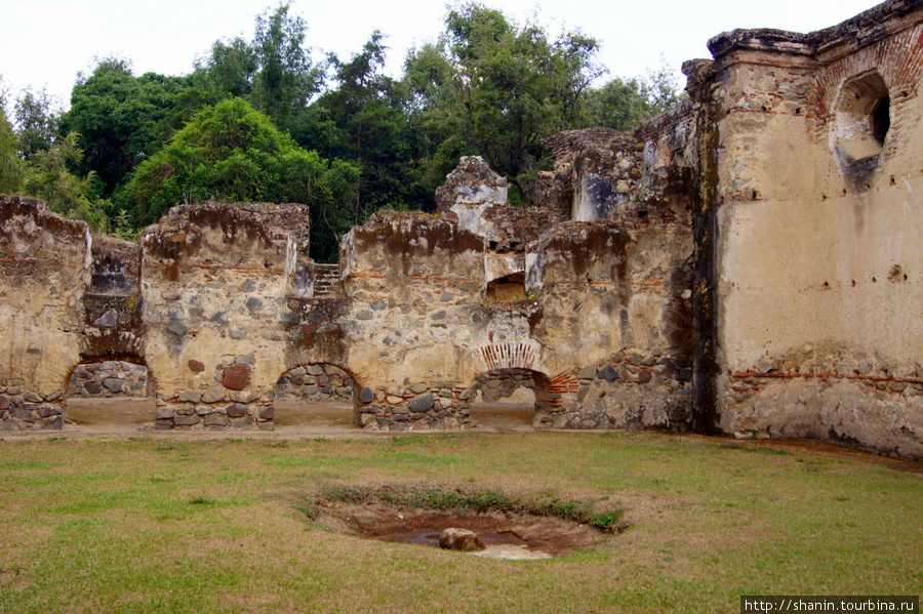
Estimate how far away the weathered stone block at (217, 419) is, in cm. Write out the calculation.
Endpoints: (202, 419), (229, 419)
Physical size ≈ 35.5 cm
Apparent size = 229 - 202 = 27 px
Focal length ≈ 910 px
Depth = focal length · physical size / apparent size = 910 · 35.5 / 27 = 1196.5 cm
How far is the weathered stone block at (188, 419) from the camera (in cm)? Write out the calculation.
Endpoints: (173, 420), (200, 419)
Physical size ≈ 35.5 cm
Apparent size = √((200 - 173)² + (420 - 419)²) = 27 px
Depth = focal length · physical size / apparent size = 910 · 35.5 / 27 = 1196.5 cm
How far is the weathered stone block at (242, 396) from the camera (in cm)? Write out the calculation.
Endpoints: (230, 394), (256, 397)
Physical size ≈ 35.4 cm
Apparent size = √((256 - 230)² + (397 - 394)²) = 26 px
Depth = focal length · physical size / apparent size = 910 · 35.4 / 26 = 1239.0 cm
